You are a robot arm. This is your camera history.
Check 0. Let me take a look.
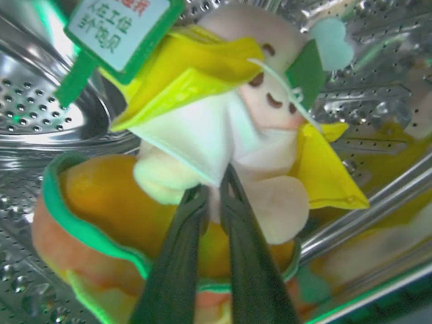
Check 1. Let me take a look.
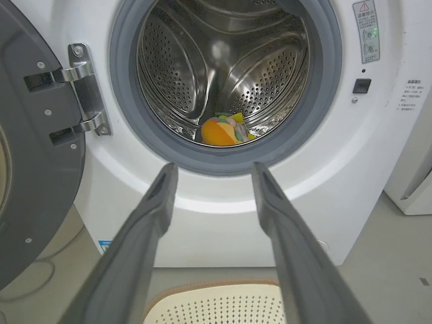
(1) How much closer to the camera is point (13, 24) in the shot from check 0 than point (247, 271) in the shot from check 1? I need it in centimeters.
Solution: 37.6
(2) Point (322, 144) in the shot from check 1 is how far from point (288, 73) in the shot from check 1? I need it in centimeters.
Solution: 37.9
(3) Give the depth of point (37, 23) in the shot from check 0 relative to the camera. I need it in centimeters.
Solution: 20.8
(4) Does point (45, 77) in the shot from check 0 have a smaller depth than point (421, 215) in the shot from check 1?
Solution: yes
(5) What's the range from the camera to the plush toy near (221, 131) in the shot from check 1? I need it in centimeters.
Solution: 54.7
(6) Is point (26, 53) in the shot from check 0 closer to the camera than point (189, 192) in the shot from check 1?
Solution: yes
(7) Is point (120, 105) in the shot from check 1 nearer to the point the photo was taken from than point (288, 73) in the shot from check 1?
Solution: yes
